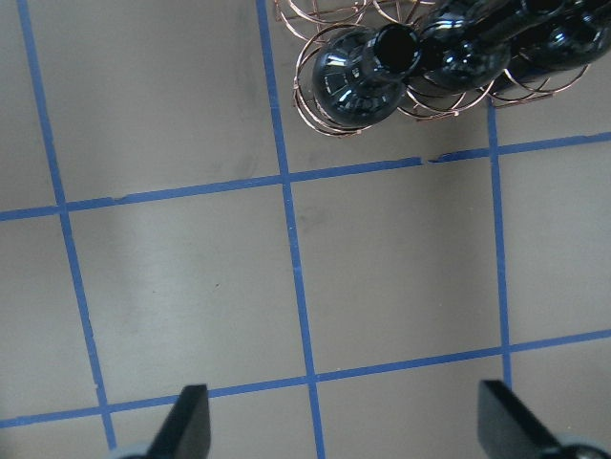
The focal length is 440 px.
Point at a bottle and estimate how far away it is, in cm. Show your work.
Position in the image: (364, 99)
Edge pixels: (364, 26), (369, 125)
Span in the image = √((369 - 364)² + (125 - 26)²) = 99 px
True span ≈ 7.1 cm
Depth = focal length · true span / span in the image = 440 · 7.1 / 99 = 31.6 cm
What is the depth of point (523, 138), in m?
0.495
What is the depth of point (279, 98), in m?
0.473
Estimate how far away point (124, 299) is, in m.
0.496
